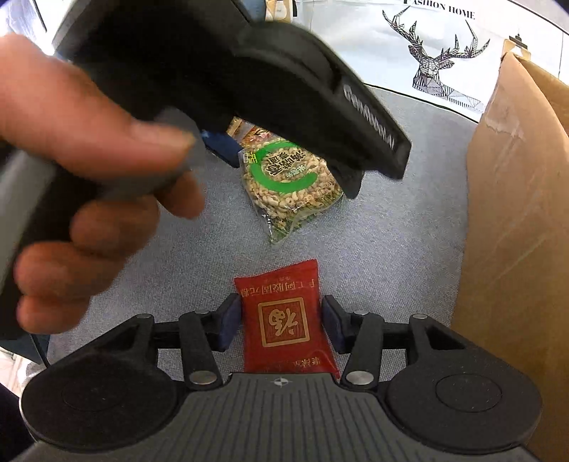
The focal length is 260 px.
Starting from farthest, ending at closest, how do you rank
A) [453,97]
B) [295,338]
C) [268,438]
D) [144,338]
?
[453,97]
[295,338]
[144,338]
[268,438]

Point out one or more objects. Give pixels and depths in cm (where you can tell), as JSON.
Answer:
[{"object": "cardboard box", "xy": [516, 249]}, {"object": "red packet", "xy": [285, 320], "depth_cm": 12.2}]

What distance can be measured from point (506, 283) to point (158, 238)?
0.767 feet

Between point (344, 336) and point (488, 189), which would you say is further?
point (488, 189)

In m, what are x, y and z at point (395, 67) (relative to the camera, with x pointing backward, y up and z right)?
(-0.323, 0.266, 0.176)

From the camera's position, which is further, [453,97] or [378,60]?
[378,60]

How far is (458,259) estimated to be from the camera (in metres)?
0.165

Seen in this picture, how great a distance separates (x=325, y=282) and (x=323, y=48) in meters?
0.130

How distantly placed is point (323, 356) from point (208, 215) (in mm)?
137

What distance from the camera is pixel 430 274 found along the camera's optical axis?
160 mm

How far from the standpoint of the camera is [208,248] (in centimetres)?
18.4

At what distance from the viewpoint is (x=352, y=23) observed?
32.6cm

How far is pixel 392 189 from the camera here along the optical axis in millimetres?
198

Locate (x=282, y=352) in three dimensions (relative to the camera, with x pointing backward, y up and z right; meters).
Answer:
(-0.115, -0.053, 0.000)

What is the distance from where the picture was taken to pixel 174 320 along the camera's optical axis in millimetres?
157

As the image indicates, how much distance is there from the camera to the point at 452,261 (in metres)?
0.165

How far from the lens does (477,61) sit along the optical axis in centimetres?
26.8

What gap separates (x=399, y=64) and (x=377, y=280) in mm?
366
